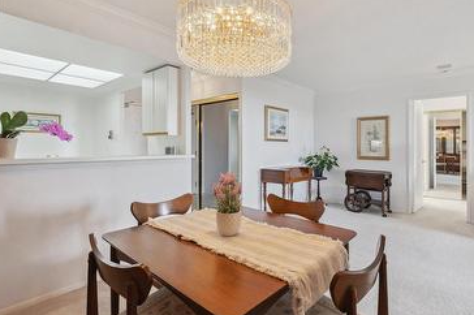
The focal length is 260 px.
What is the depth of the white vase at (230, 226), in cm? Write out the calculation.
Edge pixels: (216, 222), (241, 222)
Real span ≈ 13.6 cm
Span in the image = 241 − 216 = 25 px
Distance from the camera = focal length × real span / span in the image = 260 × 13.6 / 25 = 141.4 cm
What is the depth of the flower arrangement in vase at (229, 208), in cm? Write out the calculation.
Edge pixels: (226, 172), (229, 236)
Real span ≈ 35.5 cm
Span in the image = √((229 − 226)² + (236 − 172)²) = 64 px
Distance from the camera = focal length × real span / span in the image = 260 × 35.5 / 64 = 144.2 cm
